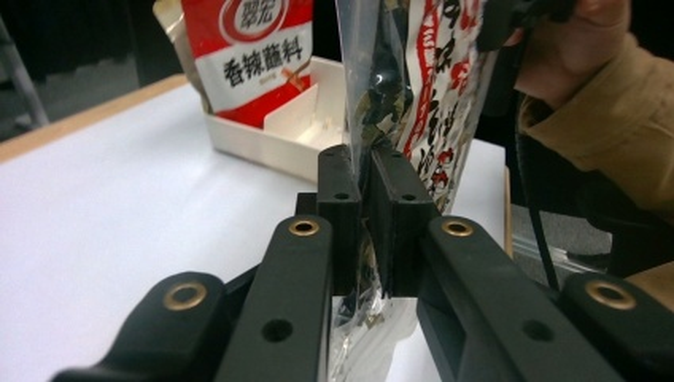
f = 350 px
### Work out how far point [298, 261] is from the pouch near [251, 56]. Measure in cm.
That's roughly 36 cm.

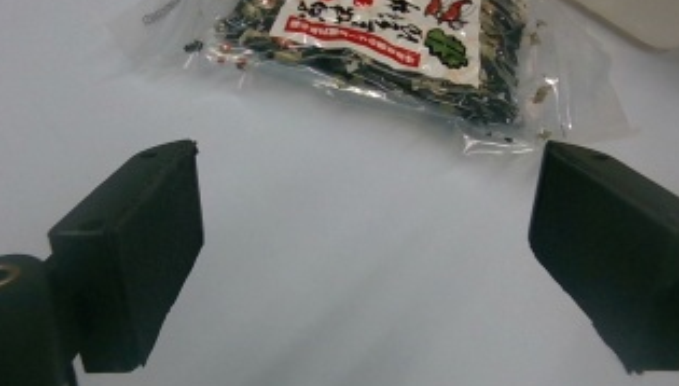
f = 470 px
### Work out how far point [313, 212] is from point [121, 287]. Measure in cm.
That's roughly 14 cm.

